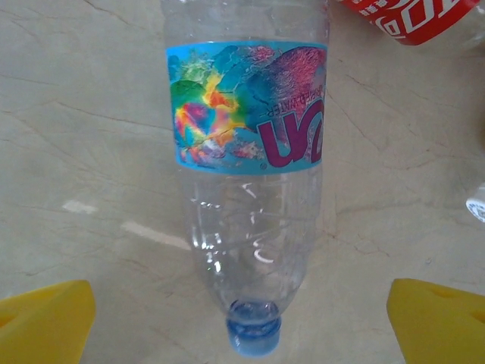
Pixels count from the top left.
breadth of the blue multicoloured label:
0.061 m.
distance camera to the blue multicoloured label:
0.105 m.
